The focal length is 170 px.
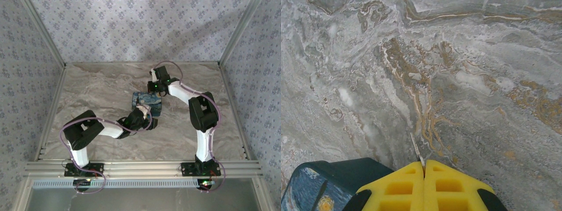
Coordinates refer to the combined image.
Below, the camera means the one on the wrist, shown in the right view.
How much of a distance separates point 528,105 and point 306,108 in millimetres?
273

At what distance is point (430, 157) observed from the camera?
0.17 m

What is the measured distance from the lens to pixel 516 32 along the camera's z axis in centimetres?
16.9

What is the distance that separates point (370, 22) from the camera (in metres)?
0.23

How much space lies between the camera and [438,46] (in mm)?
193

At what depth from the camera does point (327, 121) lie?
0.22 meters

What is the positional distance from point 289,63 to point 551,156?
1.186ft

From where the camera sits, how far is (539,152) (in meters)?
0.14

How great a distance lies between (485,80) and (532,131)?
0.204 ft

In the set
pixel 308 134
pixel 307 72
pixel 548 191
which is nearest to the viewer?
pixel 548 191

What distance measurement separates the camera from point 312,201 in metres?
0.11

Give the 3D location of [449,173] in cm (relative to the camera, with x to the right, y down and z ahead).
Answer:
(1.2, 3.0, 7.6)

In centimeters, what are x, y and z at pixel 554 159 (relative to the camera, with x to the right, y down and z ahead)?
(10.9, 4.5, 14.0)

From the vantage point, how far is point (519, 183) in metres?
0.14

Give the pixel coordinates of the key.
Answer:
(416, 149)

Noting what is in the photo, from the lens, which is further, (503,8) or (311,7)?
(311,7)

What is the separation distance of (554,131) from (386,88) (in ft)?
0.56

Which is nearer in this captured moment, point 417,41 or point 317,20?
point 417,41
